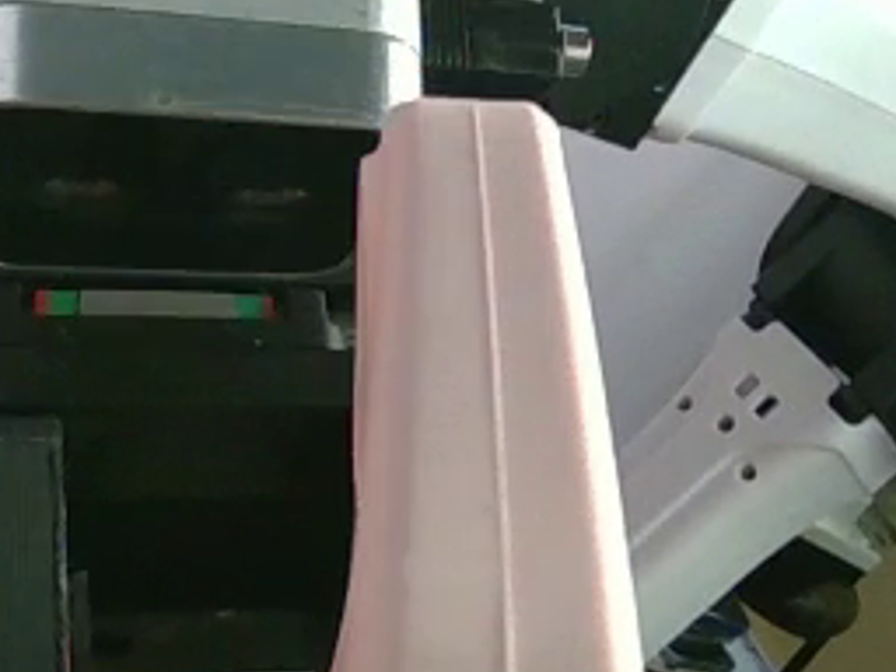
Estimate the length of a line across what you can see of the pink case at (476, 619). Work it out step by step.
True span ~ 1.5 cm
Endpoints: (347, 621), (634, 618)
Apparent span = sqrt((634 - 347)**2 + (621 - 618)**2) = 287 px
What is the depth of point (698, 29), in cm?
26.1
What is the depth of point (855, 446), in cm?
43.5
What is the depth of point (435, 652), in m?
0.07
